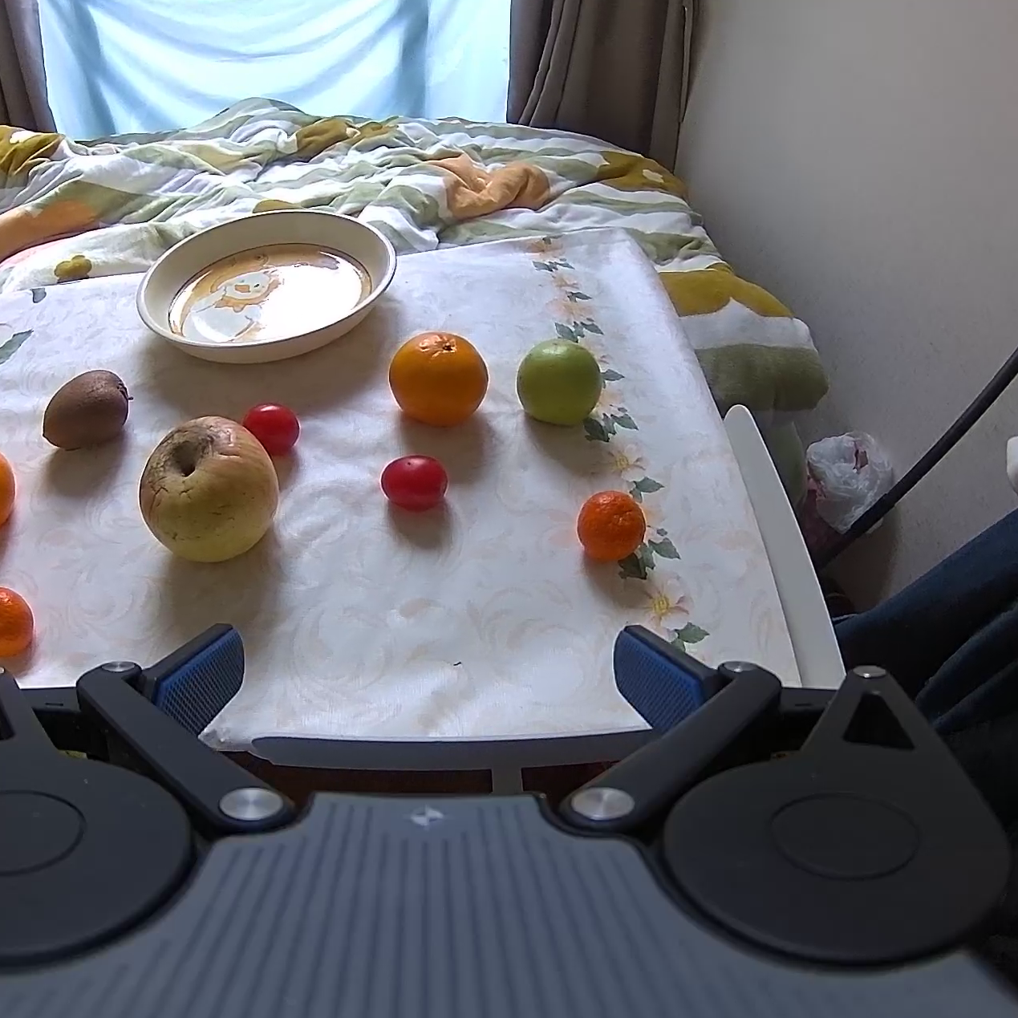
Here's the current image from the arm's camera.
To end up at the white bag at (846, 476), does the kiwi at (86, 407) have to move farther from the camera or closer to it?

Farther.

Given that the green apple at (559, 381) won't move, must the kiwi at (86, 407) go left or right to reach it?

Right.

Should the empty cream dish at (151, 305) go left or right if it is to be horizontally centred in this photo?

Right.

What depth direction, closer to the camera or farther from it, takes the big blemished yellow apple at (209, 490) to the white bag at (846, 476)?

Farther.

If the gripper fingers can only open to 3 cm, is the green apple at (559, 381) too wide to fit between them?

Yes.

